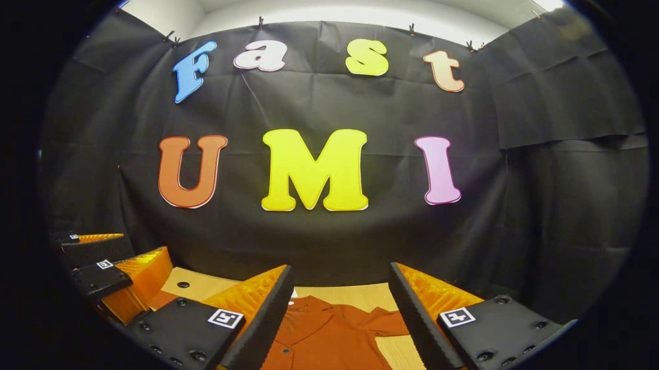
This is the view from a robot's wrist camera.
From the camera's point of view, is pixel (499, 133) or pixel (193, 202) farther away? pixel (499, 133)
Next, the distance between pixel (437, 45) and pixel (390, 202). 108.0 centimetres
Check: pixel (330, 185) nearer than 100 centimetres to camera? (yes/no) yes
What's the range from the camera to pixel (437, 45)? 81.8 centimetres
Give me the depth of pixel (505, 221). 73.3 centimetres
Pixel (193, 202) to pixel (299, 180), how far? 41.6 centimetres
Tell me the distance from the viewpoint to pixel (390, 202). 74.0 centimetres
